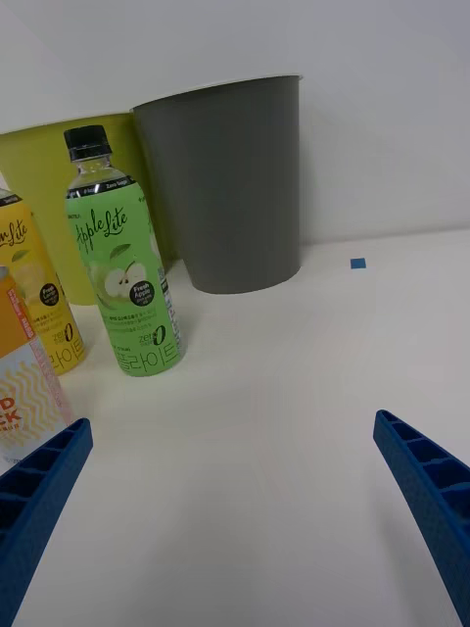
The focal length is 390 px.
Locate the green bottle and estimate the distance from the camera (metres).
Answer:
[127, 280], 0.306 metres

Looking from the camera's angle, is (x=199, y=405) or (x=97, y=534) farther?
(x=199, y=405)

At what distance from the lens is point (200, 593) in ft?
0.573

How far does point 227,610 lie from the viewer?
166 millimetres

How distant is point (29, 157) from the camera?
440 millimetres

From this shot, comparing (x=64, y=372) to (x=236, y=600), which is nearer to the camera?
(x=236, y=600)

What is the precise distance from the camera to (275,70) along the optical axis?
51.5 centimetres

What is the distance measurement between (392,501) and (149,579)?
0.421 ft

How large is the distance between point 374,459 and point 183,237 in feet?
1.138

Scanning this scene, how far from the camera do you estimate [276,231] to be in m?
0.460

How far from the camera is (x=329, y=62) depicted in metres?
0.500

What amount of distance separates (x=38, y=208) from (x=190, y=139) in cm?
21.8

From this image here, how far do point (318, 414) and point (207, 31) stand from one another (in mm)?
519

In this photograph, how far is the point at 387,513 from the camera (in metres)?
0.194

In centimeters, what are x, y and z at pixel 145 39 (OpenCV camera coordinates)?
(-12.2, -38.0, 52.5)

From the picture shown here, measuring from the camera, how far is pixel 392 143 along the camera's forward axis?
53.0 centimetres

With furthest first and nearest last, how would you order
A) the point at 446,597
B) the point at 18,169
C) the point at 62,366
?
1. the point at 18,169
2. the point at 62,366
3. the point at 446,597

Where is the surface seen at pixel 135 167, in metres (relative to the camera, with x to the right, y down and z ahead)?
(-0.127, -0.190, 0.494)
